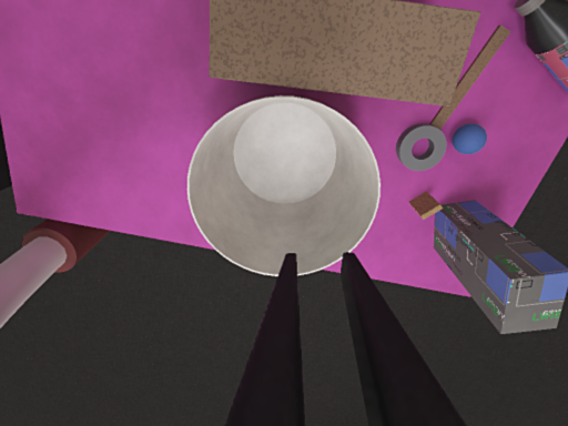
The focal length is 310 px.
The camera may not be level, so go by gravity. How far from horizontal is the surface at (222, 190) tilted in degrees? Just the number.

81

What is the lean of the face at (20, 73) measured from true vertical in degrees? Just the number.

90

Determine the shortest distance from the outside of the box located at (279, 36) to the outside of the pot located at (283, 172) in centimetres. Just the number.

0.8

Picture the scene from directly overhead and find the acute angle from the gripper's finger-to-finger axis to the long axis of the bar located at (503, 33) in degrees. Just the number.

62

